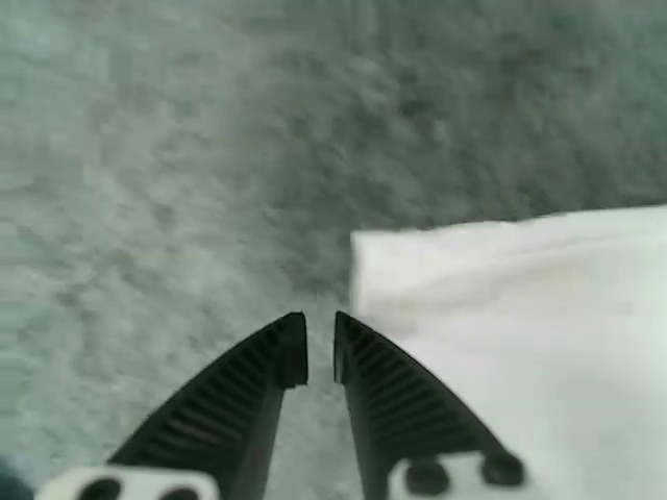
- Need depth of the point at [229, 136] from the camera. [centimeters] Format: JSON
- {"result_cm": 12}
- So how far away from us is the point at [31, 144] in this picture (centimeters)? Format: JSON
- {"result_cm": 13}
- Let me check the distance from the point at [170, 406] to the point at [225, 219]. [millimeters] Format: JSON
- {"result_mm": 54}
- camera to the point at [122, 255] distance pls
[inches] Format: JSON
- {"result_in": 5}
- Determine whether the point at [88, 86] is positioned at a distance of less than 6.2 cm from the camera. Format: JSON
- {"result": false}
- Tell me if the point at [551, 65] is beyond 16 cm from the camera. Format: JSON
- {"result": false}
